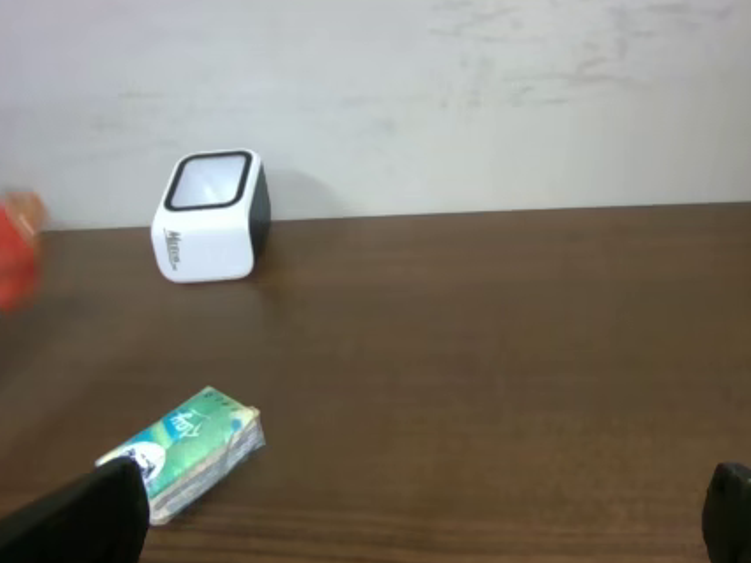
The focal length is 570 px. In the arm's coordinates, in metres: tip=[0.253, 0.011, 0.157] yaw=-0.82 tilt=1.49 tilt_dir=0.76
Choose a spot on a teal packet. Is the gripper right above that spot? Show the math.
Teal packet: at (187, 451)
Where the gripper would land: below the picture
Gap right in the picture ≈ -0.140 m
Gap up in the picture ≈ 0.155 m
Picture right, in the arm's axes = (cos(yaw), sin(yaw)) = (cos(-0.82), sin(-0.82)) = (0.682, -0.731)
Picture up, in the arm's axes = (-sin(yaw), cos(yaw)) = (0.731, 0.682)
Move = gap right × picture right + gap up × picture up = -0.140 × (0.682, -0.731) + 0.155 × (0.731, 0.682) = (0.018, 0.208) m
Goal = tip + move = (0.253, 0.011) + (0.018, 0.208) = (0.271, 0.219) m
Distance to move = √(0.018² + 0.208²) = 0.209 m
Lined up (within 0.02 m)? 0.209 ≥ 0.02, so no
